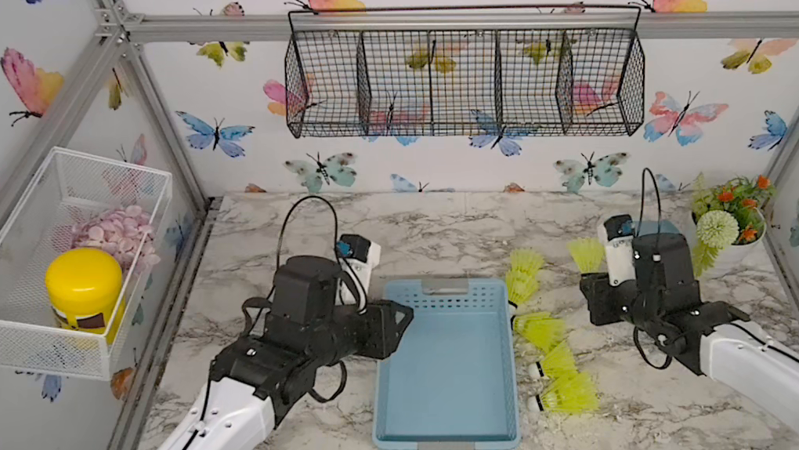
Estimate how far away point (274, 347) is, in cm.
60.9
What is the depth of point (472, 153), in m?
1.181
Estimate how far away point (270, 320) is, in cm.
60.5
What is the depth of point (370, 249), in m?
0.721
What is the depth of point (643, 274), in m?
0.709
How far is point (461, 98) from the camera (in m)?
1.032
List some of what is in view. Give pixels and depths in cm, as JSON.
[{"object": "artificial plant in white pot", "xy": [729, 213], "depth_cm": 99.8}]
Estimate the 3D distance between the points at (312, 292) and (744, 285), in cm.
85.1
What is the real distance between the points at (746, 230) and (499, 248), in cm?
44.0
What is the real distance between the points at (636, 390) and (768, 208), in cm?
56.6
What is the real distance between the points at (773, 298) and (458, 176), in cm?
64.3
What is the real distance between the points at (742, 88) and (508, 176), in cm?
45.8
